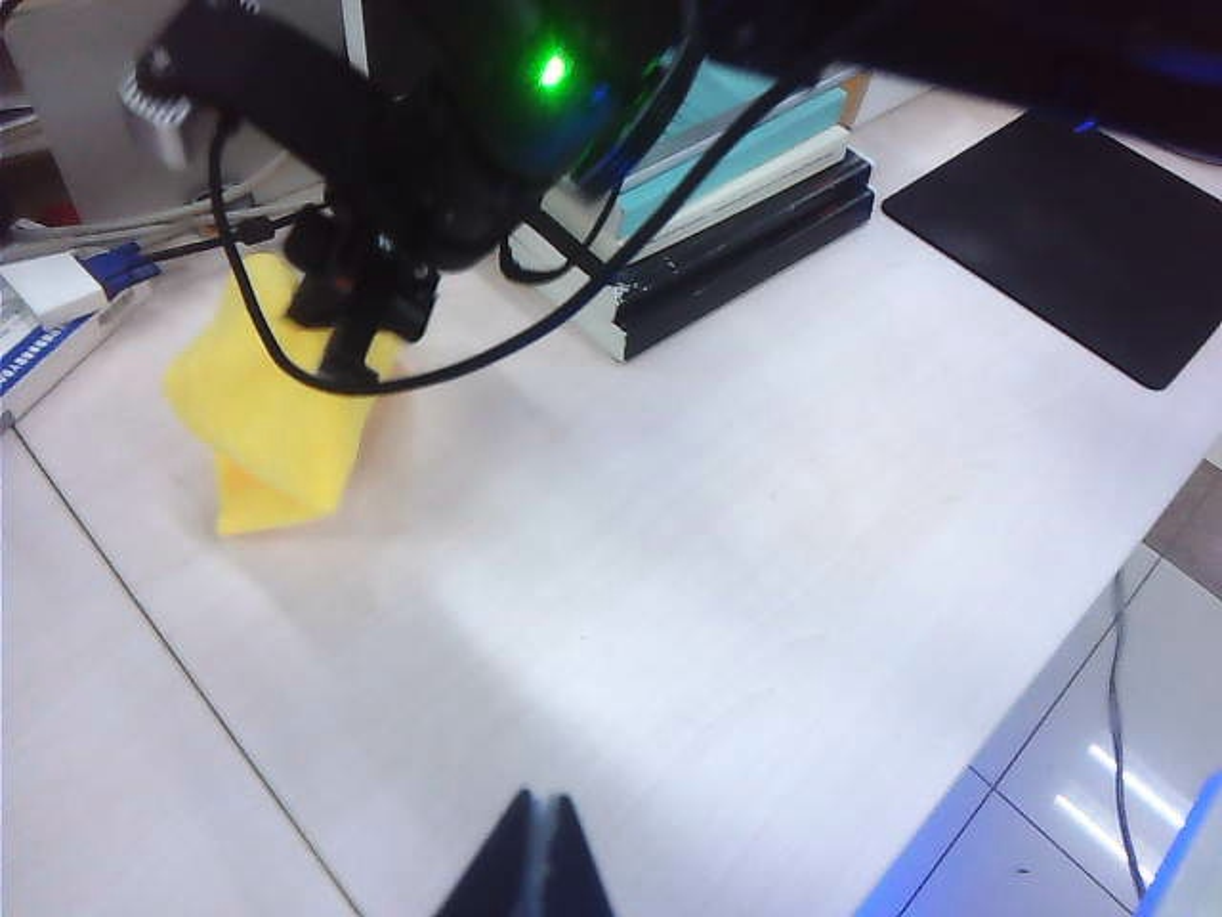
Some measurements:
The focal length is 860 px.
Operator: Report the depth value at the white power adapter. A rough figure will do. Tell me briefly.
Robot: 52 cm or so.
